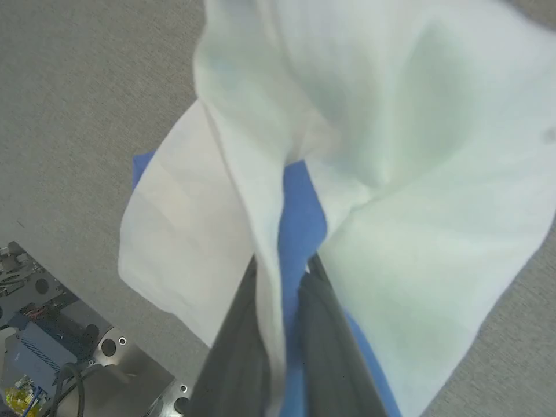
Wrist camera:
How much more remote from the camera is the surface at (1, 278) than the surface at (107, 142)?
Answer: 28.2 centimeters
How much more remote from the camera is the surface at (18, 370) than the surface at (469, 273)?
Answer: 36.7 centimeters
How much more remote from the camera is the surface at (187, 44) than the surface at (531, 248)?
Answer: 2.9 centimeters
From this vantage point, how far off is the garment at pixel (423, 191)?
Answer: 15.9 centimeters
